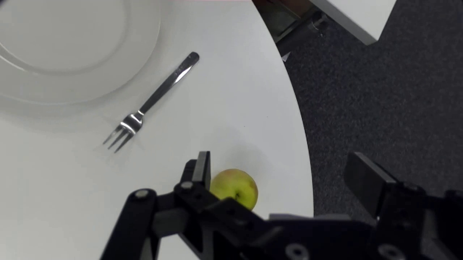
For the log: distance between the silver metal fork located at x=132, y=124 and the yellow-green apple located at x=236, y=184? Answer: About 0.169 m.
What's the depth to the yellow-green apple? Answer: About 0.332 m.
